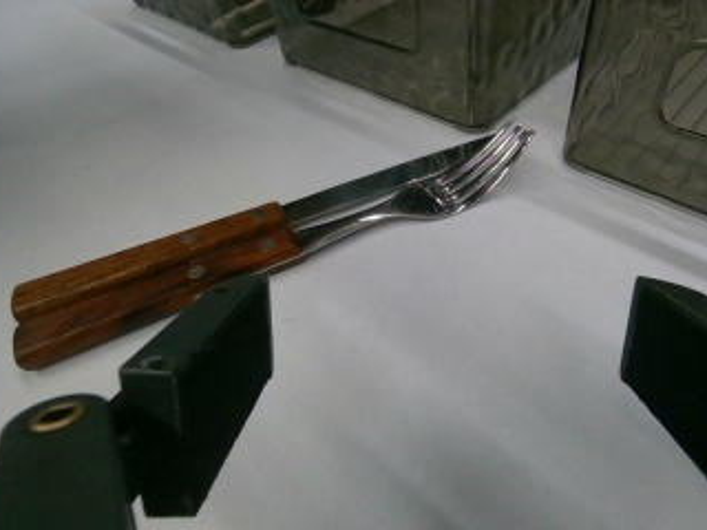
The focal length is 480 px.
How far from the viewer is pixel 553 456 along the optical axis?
0.12 meters

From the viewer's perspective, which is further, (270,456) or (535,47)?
(535,47)

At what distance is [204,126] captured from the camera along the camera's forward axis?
0.26 meters

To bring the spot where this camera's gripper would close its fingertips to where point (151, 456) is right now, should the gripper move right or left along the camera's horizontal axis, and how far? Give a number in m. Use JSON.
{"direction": "left", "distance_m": 0.045}

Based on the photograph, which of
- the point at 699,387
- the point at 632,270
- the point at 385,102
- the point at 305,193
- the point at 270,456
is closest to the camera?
the point at 699,387

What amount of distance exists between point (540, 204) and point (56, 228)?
208mm

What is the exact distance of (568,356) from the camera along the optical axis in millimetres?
141

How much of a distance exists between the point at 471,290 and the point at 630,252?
2.38 inches

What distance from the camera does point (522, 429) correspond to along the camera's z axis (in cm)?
12.9

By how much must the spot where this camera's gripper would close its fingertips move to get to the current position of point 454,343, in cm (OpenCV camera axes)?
(1.3, 1.6, 4.0)

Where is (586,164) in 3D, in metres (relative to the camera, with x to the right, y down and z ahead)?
(0.099, -0.042, 0.194)

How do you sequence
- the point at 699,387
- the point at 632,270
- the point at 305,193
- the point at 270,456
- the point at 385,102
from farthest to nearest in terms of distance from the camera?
the point at 385,102
the point at 305,193
the point at 632,270
the point at 270,456
the point at 699,387

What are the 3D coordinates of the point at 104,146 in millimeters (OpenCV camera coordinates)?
(-129, -62, 262)

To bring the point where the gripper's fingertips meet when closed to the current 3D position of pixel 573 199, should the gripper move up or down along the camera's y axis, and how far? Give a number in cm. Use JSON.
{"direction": "up", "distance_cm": 3.5}

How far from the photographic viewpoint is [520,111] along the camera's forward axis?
0.23 meters

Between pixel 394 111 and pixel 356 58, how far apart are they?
3.5cm

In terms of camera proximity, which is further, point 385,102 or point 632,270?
point 385,102

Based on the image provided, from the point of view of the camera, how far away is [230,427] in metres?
0.07

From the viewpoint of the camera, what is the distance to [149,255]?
0.596 ft

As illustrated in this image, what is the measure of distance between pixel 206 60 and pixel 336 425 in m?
0.27

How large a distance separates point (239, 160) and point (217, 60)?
11.9cm

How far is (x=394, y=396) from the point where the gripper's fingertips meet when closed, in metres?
0.04

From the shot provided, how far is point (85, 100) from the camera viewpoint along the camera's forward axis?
302mm

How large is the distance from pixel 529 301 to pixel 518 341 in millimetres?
17

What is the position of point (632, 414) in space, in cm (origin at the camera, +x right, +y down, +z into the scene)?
(7.8, 4.2, 12.6)

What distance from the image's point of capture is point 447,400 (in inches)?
5.44

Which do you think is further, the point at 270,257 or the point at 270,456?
the point at 270,257
